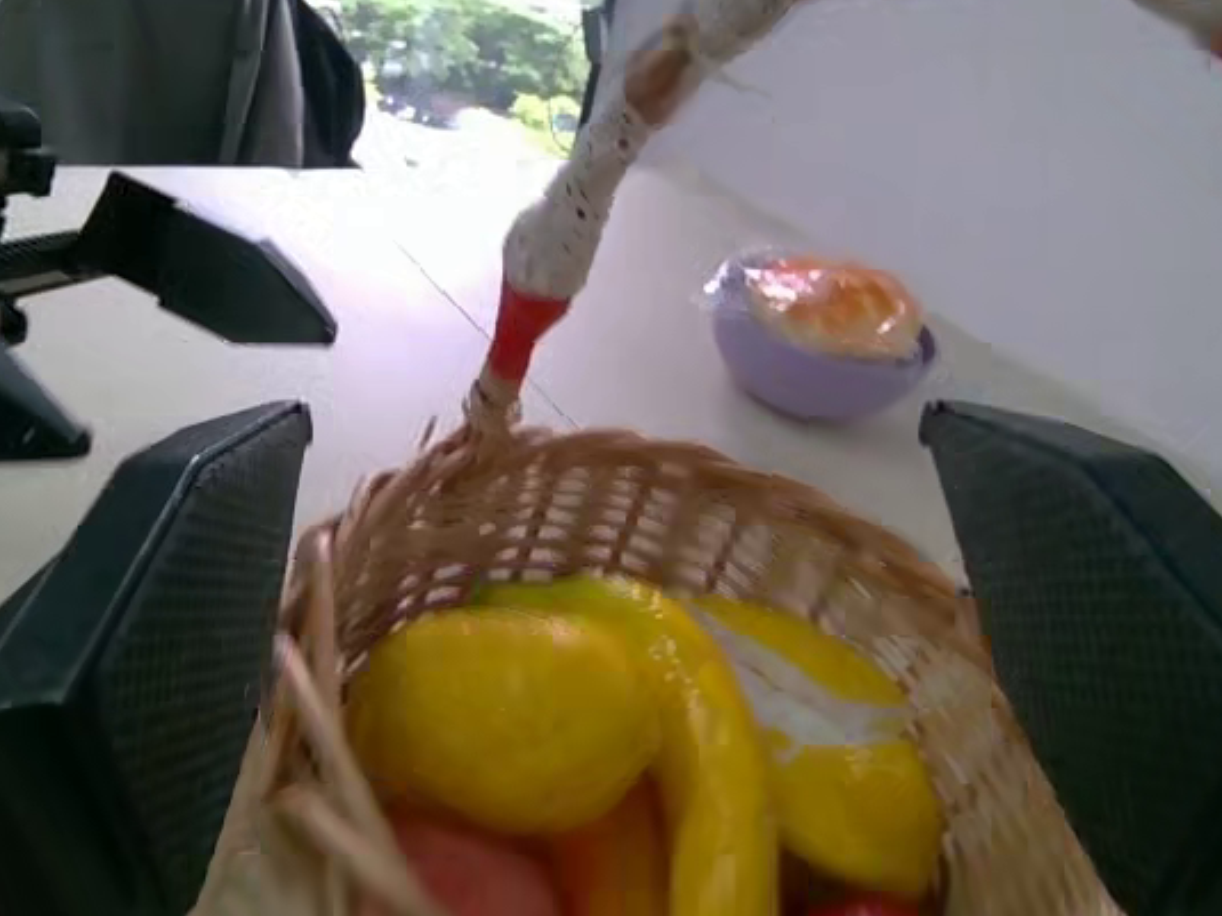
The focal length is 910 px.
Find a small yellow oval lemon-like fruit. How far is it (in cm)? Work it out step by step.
Position in the image: (510, 720)
Edges: (488, 828), (516, 613)
Apparent span = sqrt((516 - 488)^2 + (828 - 613)^2) = 217 px
True span ≈ 4.7 cm
Distance = focal length * true span / apparent span = 910 * 4.7 / 217 = 19.7 cm
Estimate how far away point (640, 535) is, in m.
0.28
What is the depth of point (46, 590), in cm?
6.1
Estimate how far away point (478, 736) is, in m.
0.20
